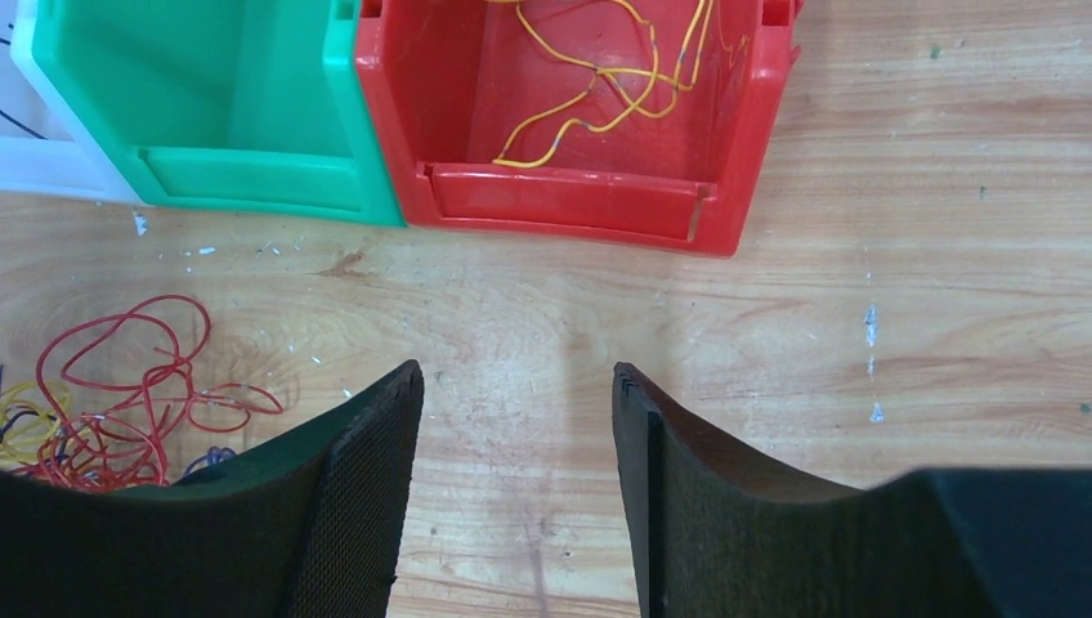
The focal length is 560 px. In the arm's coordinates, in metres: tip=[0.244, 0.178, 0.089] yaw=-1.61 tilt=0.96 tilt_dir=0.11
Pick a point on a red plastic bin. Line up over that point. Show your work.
Red plastic bin: pixel (647, 183)
Where the gripper would land: (568, 369)
Offset right in the image ~ 0.034 m
Offset up in the image ~ 0.061 m
Image right, in the arm's axes = (cos(yaw), sin(yaw)) = (cos(-1.61), sin(-1.61)) = (-0.039, -0.999)
Image up, in the arm's axes = (-sin(yaw), cos(yaw)) = (0.999, -0.039)
Move = offset right * image right + offset up * image up = 0.034 * (-0.039, -0.999) + 0.061 * (0.999, -0.039) = (0.060, -0.036) m
Goal = tip + move = (0.244, 0.178) + (0.060, -0.036) = (0.304, 0.142) m
Length of the move = sqrt(0.060**2 + (-0.036)**2) = 0.070 m
Already lined up (within 0.02 m)? 0.070 >= 0.02, so no
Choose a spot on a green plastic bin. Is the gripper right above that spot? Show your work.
Green plastic bin: pixel (206, 84)
Where the gripper would land: (568, 369)
Offset right in the image ~ -0.157 m
Offset up in the image ~ 0.125 m
Image right, in the arm's axes = (cos(yaw), sin(yaw)) = (cos(-1.61), sin(-1.61)) = (-0.039, -0.999)
Image up, in the arm's axes = (-sin(yaw), cos(yaw)) = (0.999, -0.039)
Move = offset right * image right + offset up * image up = -0.157 * (-0.039, -0.999) + 0.125 * (0.999, -0.039) = (0.131, 0.152) m
Goal = tip + move = (0.244, 0.178) + (0.131, 0.152) = (0.375, 0.330) m
Length of the move = sqrt(0.131**2 + 0.152**2) = 0.201 m
Lined up (within 0.02 m)? 0.201 >= 0.02, so no
